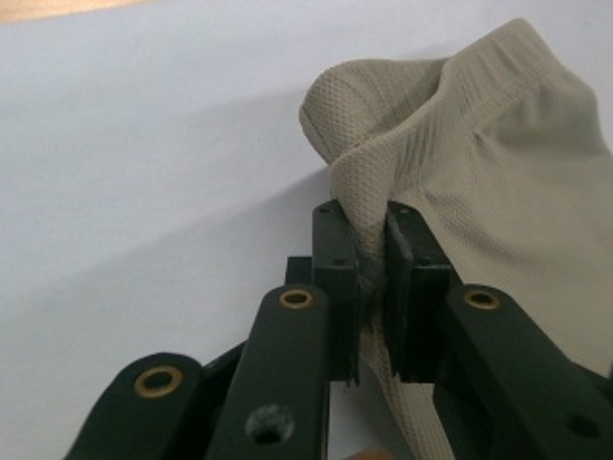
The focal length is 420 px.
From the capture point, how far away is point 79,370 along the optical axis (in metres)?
0.099

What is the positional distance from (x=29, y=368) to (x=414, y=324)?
0.087 metres

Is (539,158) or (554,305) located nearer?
(554,305)

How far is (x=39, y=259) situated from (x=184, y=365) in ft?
0.229

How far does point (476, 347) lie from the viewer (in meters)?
0.059

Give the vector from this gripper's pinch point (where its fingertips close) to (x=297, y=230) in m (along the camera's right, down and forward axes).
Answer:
(-0.016, -0.002, 0.017)

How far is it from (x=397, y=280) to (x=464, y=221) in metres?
0.074

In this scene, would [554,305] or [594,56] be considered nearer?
[554,305]

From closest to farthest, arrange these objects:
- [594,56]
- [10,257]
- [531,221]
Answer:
[10,257] < [531,221] < [594,56]

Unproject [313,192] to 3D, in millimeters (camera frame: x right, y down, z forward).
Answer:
(2, -12, 136)

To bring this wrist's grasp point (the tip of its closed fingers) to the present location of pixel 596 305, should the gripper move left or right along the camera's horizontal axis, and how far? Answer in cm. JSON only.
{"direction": "right", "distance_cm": 9.3}

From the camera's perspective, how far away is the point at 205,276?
0.380 feet

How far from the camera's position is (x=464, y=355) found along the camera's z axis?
0.062m

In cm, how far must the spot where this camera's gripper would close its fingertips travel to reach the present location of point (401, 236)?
2.4

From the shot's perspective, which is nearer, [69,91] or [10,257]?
[10,257]

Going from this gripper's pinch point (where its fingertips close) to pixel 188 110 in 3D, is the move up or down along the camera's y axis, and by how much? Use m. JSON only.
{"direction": "up", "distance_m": 0.041}

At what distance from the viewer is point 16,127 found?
121mm

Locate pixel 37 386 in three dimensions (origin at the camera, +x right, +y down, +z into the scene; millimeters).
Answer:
(-61, 36, 96)

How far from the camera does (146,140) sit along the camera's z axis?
12.9 centimetres

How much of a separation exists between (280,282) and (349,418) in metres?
0.041

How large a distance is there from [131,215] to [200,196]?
0.020 metres

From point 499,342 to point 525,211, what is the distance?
11.7 centimetres

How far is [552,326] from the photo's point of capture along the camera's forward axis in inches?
5.46

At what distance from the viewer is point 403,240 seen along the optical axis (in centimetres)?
8.7

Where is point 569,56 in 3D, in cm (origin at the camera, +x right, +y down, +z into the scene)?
(13.6, -9.0, 20.9)

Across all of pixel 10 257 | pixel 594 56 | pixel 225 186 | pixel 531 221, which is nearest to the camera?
pixel 10 257

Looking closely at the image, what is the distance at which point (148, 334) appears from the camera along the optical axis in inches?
4.18
